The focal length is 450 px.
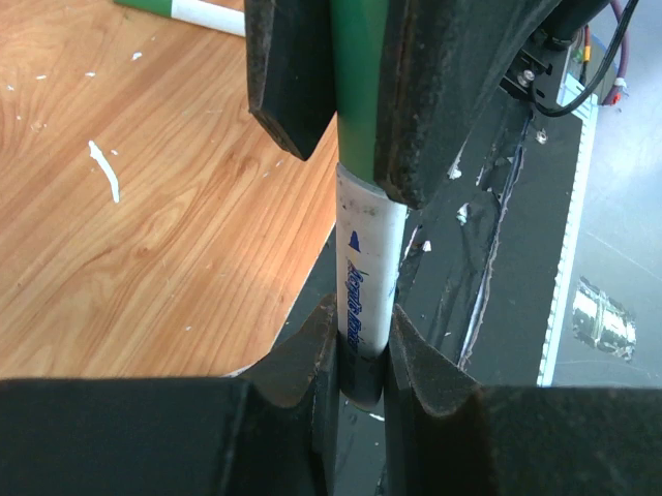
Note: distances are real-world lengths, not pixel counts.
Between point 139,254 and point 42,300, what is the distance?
41mm

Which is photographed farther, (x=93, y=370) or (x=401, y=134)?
(x=93, y=370)

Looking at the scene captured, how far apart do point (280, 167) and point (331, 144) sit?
37 mm

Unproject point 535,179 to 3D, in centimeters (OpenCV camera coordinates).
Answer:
(15.2, -5.1, 32.0)

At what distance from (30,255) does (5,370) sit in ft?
0.155

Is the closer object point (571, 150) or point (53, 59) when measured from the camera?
point (53, 59)

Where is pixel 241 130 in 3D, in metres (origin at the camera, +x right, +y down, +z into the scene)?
(-0.049, -0.065, 0.253)

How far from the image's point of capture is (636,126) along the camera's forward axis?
39.6 cm

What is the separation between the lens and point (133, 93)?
23.9 centimetres

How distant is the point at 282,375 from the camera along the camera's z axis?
8.1cm

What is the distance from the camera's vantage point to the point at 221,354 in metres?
0.209

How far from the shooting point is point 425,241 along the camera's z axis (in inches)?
10.62

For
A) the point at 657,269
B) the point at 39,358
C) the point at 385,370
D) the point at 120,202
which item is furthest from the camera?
the point at 657,269

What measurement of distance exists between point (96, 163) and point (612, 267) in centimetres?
34.1

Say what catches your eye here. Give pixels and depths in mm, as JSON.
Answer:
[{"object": "green cap", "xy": [358, 94], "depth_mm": 55}, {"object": "pen", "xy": [371, 259], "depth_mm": 87}, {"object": "white scrap", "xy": [107, 169], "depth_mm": 221}]

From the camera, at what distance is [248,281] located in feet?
0.738

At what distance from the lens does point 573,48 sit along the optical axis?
0.406m

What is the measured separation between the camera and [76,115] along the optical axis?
0.225 meters
